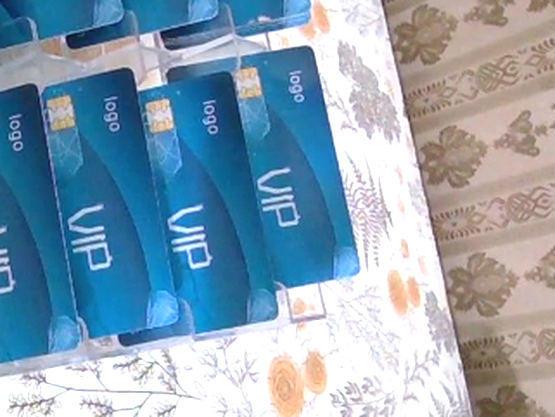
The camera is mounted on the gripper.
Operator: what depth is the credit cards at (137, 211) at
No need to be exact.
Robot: Approximately 21 cm.
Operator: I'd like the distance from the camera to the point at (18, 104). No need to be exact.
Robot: Looks like 21 cm.
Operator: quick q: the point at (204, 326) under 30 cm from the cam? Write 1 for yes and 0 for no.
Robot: 1
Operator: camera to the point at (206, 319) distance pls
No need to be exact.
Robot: That's 22 cm.
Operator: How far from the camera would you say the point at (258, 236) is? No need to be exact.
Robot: I'd estimate 22 cm.
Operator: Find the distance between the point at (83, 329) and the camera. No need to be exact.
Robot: About 20 cm.
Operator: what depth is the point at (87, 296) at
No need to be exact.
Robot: 21 cm, roughly.
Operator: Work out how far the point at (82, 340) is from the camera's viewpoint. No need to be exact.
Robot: Around 20 cm.
